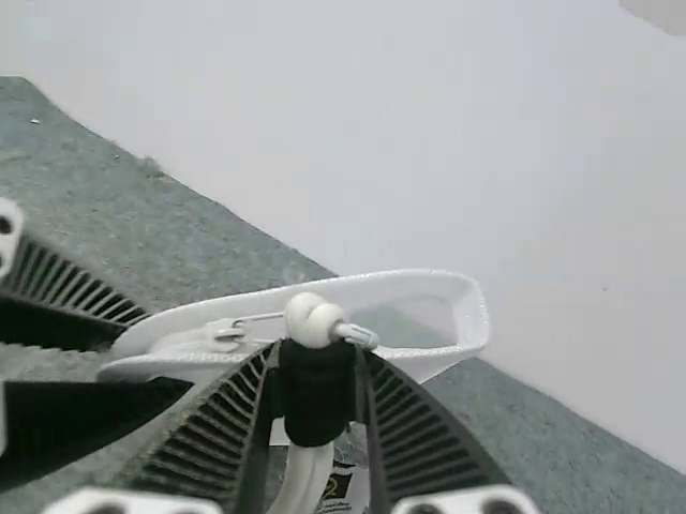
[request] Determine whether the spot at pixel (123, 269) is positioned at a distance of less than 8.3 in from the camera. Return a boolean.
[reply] false
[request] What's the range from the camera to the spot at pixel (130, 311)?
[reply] 6.6 in
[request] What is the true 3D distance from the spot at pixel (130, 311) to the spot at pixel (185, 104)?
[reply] 17.1 in
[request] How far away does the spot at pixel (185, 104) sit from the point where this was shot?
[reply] 21.3 in
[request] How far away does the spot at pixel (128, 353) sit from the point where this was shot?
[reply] 6.5 in
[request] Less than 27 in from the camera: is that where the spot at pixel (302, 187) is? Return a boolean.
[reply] true
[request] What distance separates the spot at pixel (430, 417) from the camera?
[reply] 3.9 in
